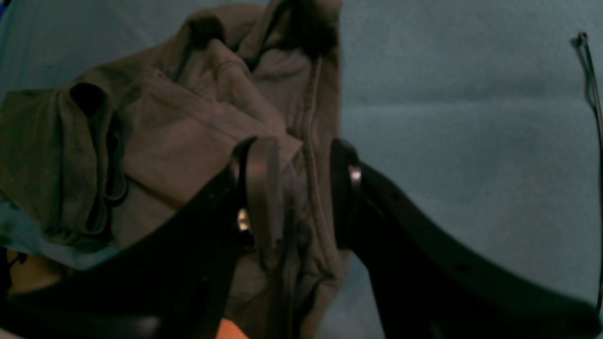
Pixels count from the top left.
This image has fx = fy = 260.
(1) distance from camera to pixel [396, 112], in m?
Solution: 0.159 m.
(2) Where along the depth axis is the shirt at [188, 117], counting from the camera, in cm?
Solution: 15.7 cm.
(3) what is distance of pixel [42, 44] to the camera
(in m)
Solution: 0.297 m.
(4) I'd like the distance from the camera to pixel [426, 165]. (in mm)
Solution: 154 mm.
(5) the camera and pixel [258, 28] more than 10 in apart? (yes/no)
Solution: No.
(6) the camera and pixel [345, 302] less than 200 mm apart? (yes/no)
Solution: Yes.
